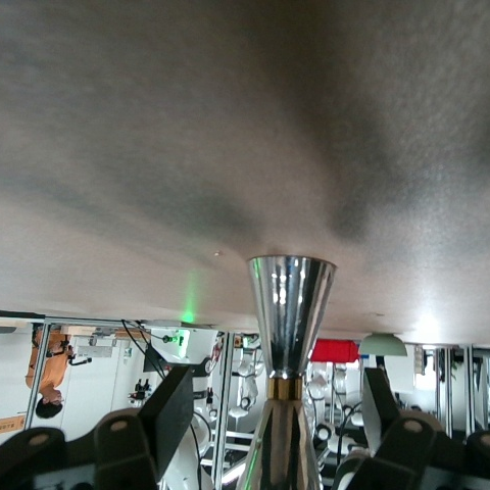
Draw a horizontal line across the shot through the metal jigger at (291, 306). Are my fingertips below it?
Yes.
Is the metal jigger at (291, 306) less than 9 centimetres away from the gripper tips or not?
Yes.
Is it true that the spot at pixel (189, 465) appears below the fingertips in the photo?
Yes.
